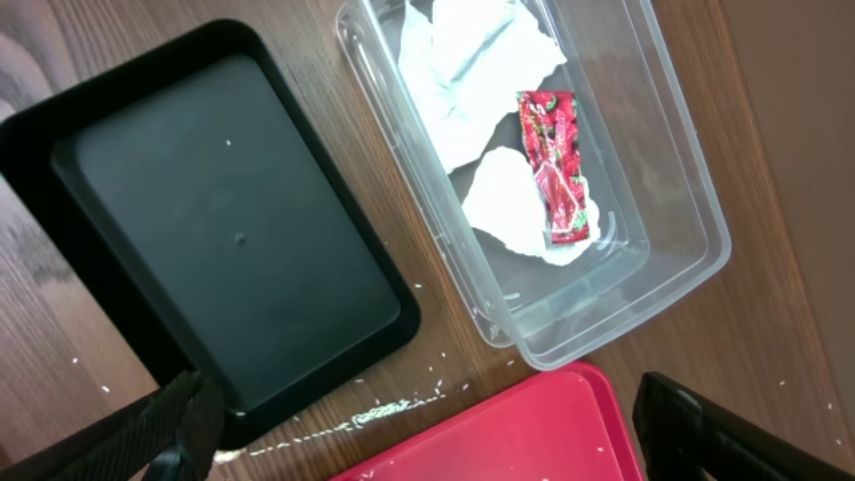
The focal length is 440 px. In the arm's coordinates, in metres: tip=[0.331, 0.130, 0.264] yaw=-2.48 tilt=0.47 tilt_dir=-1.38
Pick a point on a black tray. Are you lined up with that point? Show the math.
Black tray: pixel (167, 167)
Spot straight below the gripper: (351, 267)
Gap right in the image ≈ -0.140 m
Gap up in the image ≈ 0.077 m
Image right, in the arm's axes = (cos(yaw), sin(yaw)) = (cos(-2.48), sin(-2.48)) = (-0.789, -0.614)
Image up, in the arm's axes = (-sin(yaw), cos(yaw)) = (0.614, -0.789)
Move = gap right × image right + gap up × image up = -0.140 × (-0.789, -0.614) + 0.077 × (0.614, -0.789) = (0.158, 0.025) m
Target = tip + move = (0.331, 0.130) + (0.158, 0.025) = (0.489, 0.155) m
Distance to move = √(0.158² + 0.025²) = 0.160 m
Lined up (within 0.02 m)? 0.160 ≥ 0.02, so no
